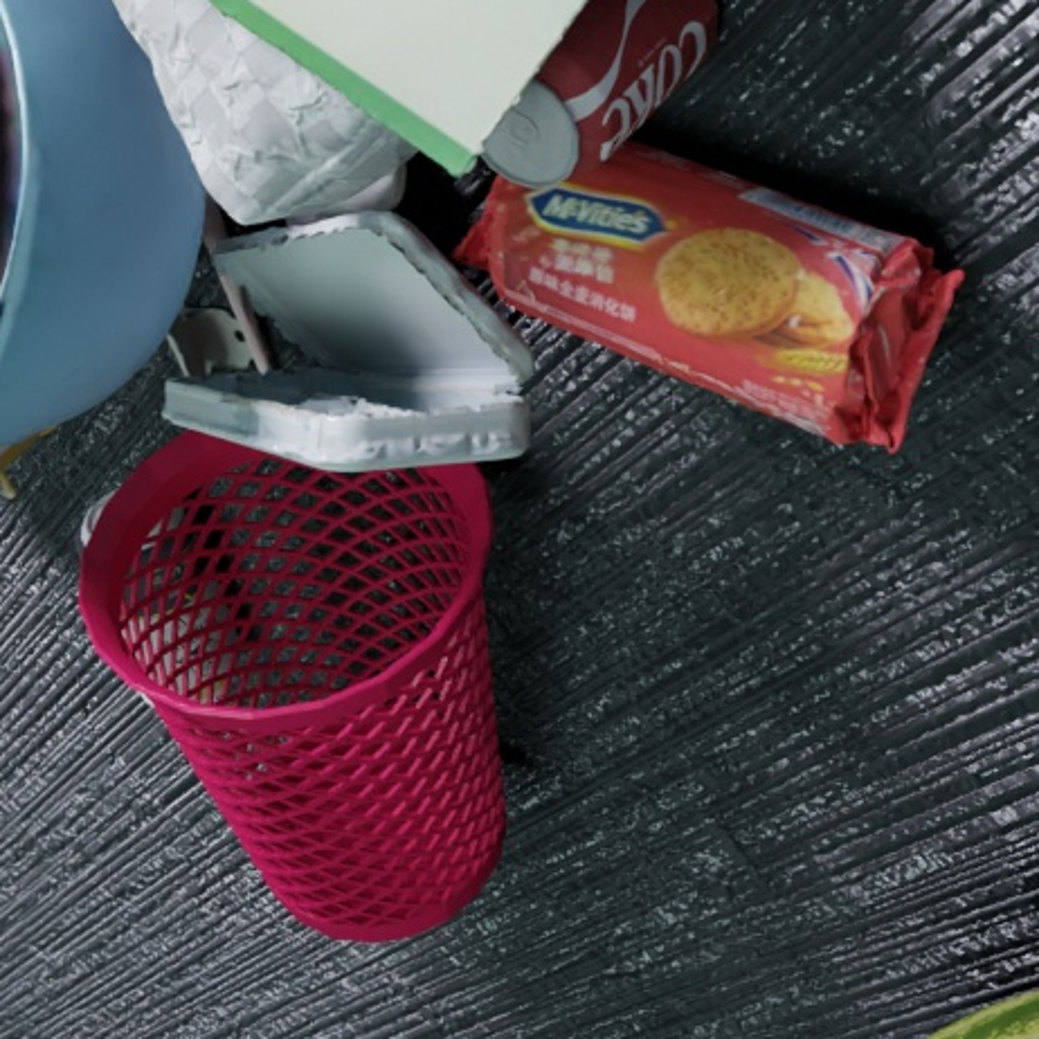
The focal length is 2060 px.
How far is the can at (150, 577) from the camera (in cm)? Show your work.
Opposite edges: (155, 474), (155, 698)
Physical size ≈ 12.0 cm
Size in the image = 698 - 474 = 224 px
Distance = focal length × physical size / size in the image = 2060 × 12.0 / 224 = 110.4 cm
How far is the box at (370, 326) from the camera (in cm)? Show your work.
Opposite edges: (168, 380), (532, 377)
Physical size ≈ 15.0 cm
Size in the image = √((532 - 168)² + (380 - 377)²) = 364 px
Distance = focal length × physical size / size in the image = 2060 × 15.0 / 364 = 84.9 cm
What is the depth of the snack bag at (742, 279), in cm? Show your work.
Opposite edges: (487, 192), (929, 356)
Physical size ≈ 17.0 cm
Size in the image = √((929 - 487)² + (356 - 192)²) = 471 px
Distance = focal length × physical size / size in the image = 2060 × 17.0 / 471 = 74.4 cm
